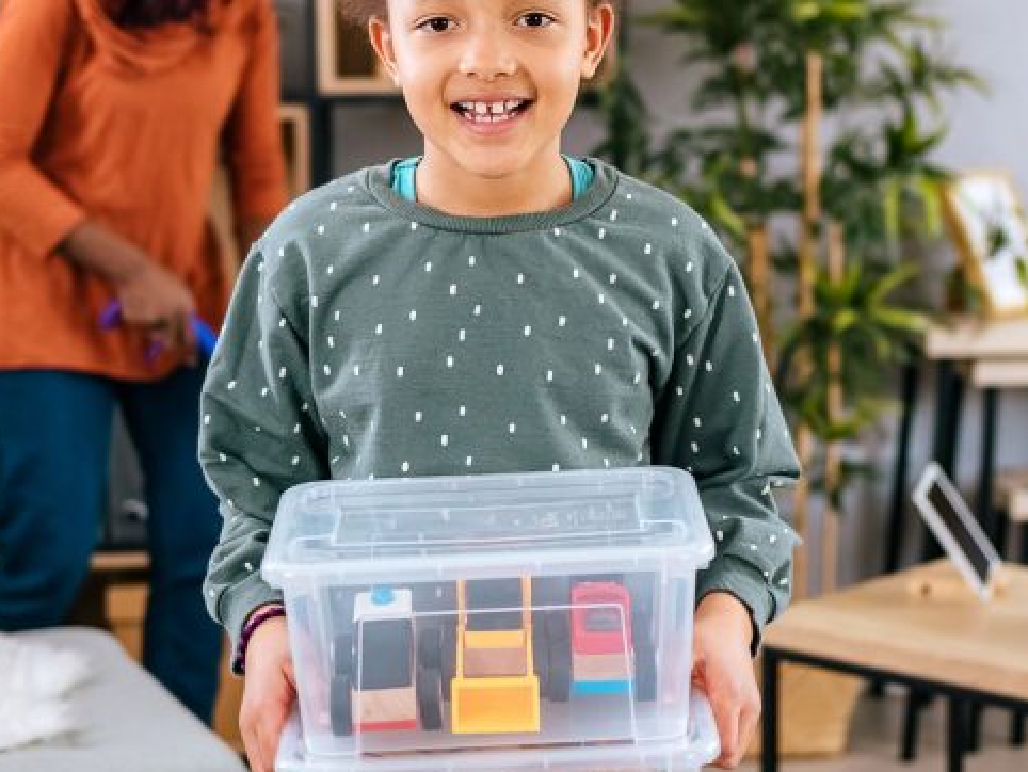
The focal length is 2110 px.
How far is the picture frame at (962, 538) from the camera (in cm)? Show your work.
Endpoints: (919, 475), (995, 586)
Actual size ≈ 17.6 cm
Apparent size = sqrt((995 - 919)^2 + (586 - 475)^2) = 135 px
Distance = focal length * actual size / apparent size = 2110 * 17.6 / 135 = 275.1 cm
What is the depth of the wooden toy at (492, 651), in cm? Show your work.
Endpoints: (522, 576), (525, 736)
Actual size ≈ 8.3 cm
Apparent size = sqrt((525 - 522)^2 + (736 - 576)^2) = 160 px
Distance = focal length * actual size / apparent size = 2110 * 8.3 / 160 = 109.5 cm
